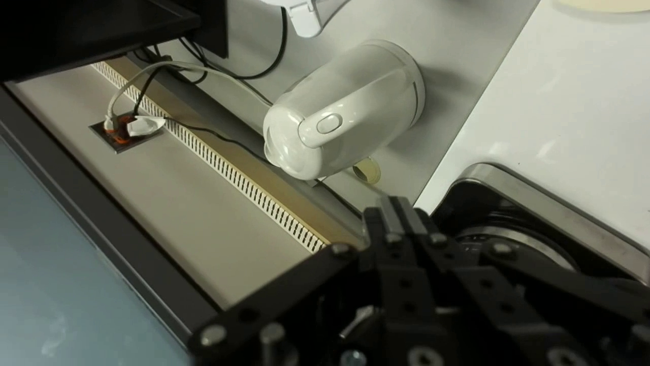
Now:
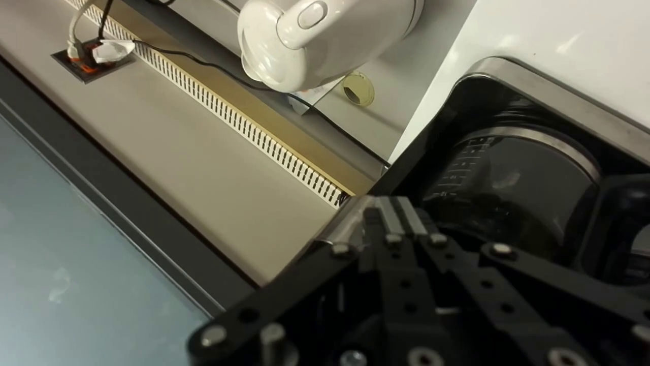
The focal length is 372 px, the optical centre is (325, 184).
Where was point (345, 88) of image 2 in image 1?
[354, 167]
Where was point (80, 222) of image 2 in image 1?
[99, 285]
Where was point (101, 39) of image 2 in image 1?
[136, 115]
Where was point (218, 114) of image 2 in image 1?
[233, 182]
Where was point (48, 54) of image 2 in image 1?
[86, 125]
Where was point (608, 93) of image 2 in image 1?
[583, 201]
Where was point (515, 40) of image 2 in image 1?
[503, 147]
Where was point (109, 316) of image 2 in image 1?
out of view
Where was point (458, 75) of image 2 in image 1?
[454, 176]
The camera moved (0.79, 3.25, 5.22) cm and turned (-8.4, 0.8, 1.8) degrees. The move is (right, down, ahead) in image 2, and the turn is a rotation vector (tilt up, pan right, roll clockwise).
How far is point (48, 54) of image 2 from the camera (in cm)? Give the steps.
Same point in image 1: (86, 125)
Lens distortion: small
Without the rotation = (86, 125) rotated by (8.4, -0.8, -1.8) degrees = (68, 75)
Shift in y = 75 − 54 = 21 px
Pixels from centre = 75 − 184 = -109 px
Depth = (focal length × move down − pixels from centre × move ahead) / shift = (372 × 3.25 − (-109) × 5.22) / 21 = (1209 − (-568.98)) / 21 = 1777.98 / 21 = 84.7 cm
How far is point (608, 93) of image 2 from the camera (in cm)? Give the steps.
Same point in image 1: (583, 201)
Lens distortion: small
Without the rotation = (583, 201) rotated by (8.4, -0.8, -1.8) degrees = (576, 138)
Shift in y = 138 − 93 = 45 px
Pixels from centre = 138 − 184 = -46 px
Depth = (focal length × move down − pixels from centre × move ahead) / shift = (372 × 3.25 − (-46) × 5.22) / 45 = (1209 − (-240.12)) / 45 = 1449.12 / 45 = 32.2 cm
